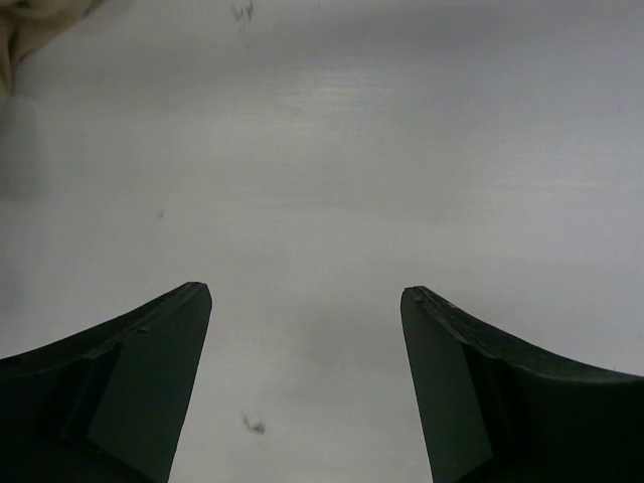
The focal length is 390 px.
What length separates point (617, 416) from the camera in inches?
1.91

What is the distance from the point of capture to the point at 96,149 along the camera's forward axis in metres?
0.260

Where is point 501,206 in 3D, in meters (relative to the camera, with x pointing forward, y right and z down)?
(0.237, 0.111, -0.025)

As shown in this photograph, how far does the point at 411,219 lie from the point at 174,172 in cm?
15.5

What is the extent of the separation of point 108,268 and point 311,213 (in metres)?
0.148

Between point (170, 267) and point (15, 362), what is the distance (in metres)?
0.201

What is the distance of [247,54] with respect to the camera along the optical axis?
23.9 cm

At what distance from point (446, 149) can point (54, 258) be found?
0.900ft

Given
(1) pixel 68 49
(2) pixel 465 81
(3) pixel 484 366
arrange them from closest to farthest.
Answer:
(3) pixel 484 366 < (2) pixel 465 81 < (1) pixel 68 49

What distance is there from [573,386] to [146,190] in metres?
0.261

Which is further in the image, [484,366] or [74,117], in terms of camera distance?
[74,117]

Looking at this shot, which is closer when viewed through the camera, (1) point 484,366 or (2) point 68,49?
(1) point 484,366

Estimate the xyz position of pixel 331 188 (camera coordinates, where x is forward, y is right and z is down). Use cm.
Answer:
(24.7, 0.8, -3.7)

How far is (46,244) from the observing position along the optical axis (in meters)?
0.274

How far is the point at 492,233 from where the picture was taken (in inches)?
9.46

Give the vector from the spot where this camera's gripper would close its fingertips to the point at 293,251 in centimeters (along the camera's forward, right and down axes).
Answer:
(10.6, -1.1, -1.5)

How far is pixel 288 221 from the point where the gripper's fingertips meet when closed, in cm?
11.0

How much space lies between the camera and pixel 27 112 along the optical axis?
0.261 metres

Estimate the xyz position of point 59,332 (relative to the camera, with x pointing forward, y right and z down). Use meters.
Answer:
(0.284, -0.188, 0.062)

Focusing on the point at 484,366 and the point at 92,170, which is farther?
the point at 92,170

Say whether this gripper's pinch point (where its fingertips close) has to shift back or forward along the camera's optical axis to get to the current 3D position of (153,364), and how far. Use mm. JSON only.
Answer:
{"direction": "back", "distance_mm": 50}

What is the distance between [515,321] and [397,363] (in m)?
0.079

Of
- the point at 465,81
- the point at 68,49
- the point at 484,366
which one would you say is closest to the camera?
the point at 484,366

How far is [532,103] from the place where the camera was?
0.744ft

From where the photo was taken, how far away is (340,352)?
0.263m

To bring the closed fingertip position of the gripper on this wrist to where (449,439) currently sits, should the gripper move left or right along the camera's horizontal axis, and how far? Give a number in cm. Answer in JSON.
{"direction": "right", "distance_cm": 3.9}

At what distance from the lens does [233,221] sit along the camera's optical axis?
0.844 feet
